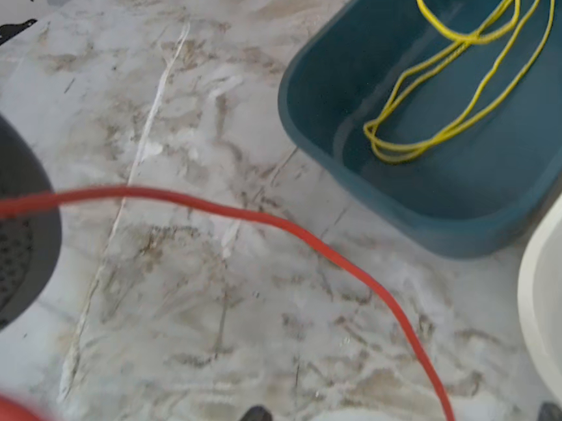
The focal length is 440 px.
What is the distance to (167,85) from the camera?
406 mm

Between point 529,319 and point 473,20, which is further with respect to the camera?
point 473,20

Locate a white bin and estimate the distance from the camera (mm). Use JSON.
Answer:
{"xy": [538, 265], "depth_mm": 161}

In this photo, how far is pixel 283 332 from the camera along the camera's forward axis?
10.46 inches

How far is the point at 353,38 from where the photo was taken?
0.278 metres

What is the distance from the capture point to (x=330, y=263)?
0.271m

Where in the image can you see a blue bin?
[463,241]

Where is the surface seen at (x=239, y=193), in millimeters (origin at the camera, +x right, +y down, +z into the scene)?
(-25, -11, 323)

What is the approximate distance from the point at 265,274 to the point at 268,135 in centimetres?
10.2

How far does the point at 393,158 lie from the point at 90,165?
24.4 cm

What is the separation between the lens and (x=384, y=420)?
222mm

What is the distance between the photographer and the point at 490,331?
0.216 meters

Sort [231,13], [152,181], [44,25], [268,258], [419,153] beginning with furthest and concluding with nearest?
[44,25], [231,13], [152,181], [268,258], [419,153]

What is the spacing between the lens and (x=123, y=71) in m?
0.436

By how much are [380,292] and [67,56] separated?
386 mm

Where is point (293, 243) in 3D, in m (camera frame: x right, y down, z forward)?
(0.011, 0.019, 0.288)

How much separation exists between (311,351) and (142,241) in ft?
0.479

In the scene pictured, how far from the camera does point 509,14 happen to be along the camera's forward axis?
0.290 metres

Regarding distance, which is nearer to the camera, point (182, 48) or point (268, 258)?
point (268, 258)
